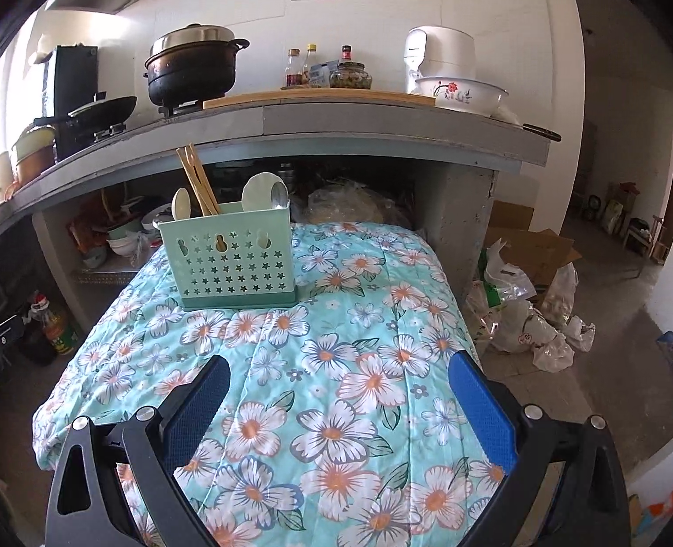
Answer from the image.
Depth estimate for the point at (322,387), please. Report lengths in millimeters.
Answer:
The camera is 268 millimeters from the point at (322,387).
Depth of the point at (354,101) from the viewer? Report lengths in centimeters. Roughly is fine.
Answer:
Roughly 41 centimeters from the viewpoint.
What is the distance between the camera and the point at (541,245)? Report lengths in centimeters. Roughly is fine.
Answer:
81 centimeters or so.
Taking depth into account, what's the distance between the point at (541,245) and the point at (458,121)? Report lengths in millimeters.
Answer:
697 millimeters or so.
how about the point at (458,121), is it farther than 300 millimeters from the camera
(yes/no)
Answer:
yes
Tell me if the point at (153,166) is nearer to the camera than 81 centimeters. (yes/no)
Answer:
yes
